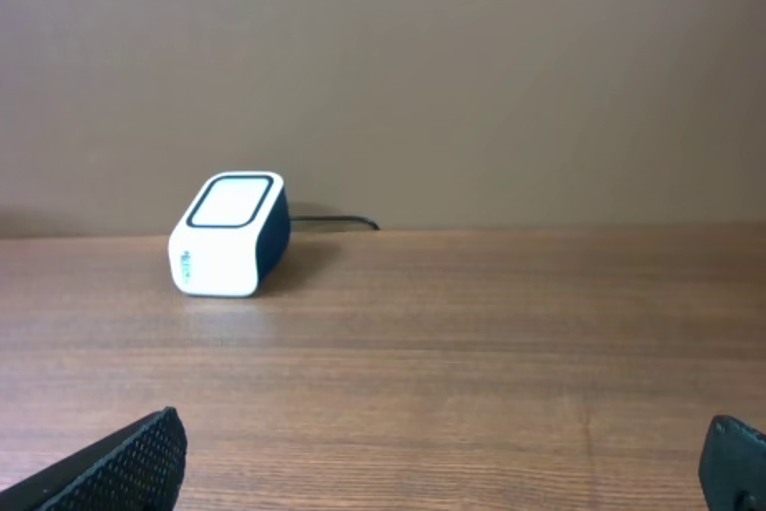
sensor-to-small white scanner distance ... 50.0 cm
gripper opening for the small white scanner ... 11.1 cm
